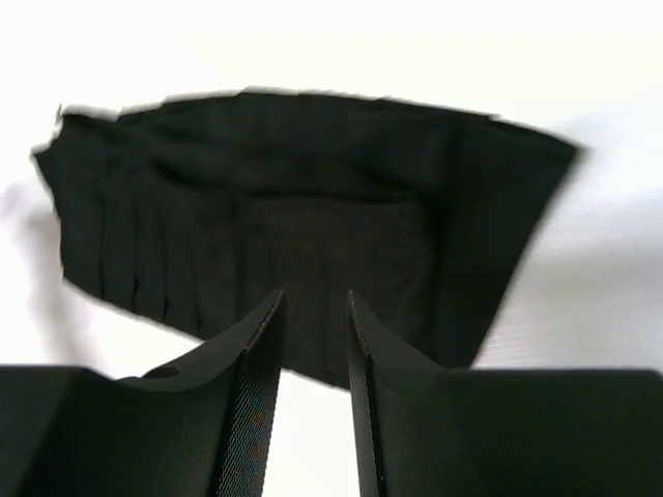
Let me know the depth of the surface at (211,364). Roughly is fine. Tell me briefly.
Along the camera's viewing axis, the surface at (211,364) is 8 cm out.
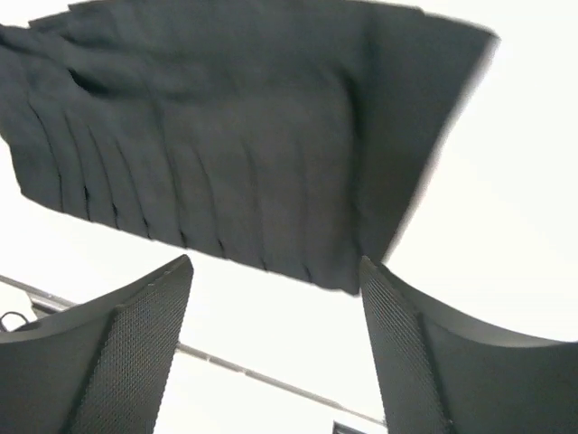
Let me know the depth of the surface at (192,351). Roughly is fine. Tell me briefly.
Along the camera's viewing axis, the surface at (192,351) is 49 cm out.
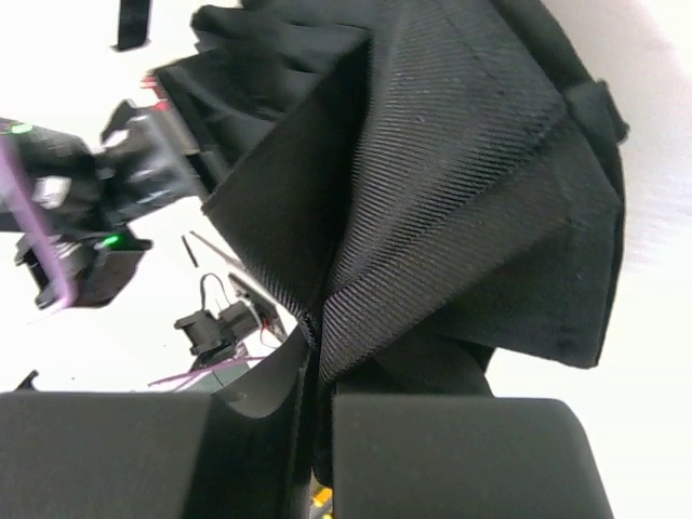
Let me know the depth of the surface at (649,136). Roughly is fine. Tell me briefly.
Along the camera's viewing axis, the surface at (649,136) is 15 cm out.
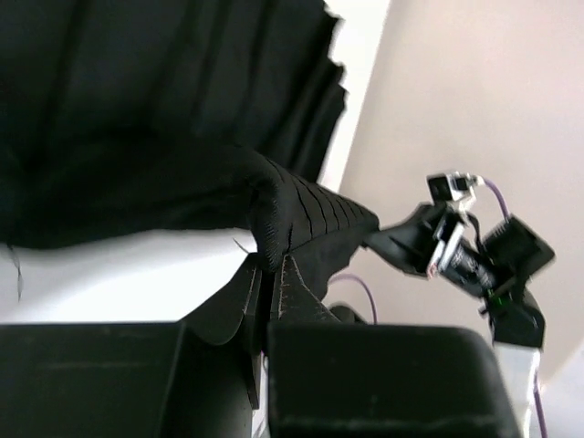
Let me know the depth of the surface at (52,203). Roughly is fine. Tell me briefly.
Along the camera's viewing axis, the surface at (52,203) is 18 cm out.
